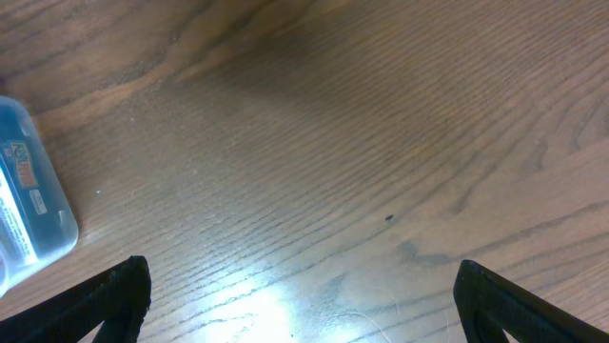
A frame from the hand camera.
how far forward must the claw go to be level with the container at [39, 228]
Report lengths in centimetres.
Roughly 8.2 cm
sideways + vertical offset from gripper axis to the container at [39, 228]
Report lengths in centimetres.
Left: 16.0 cm; down: 3.8 cm
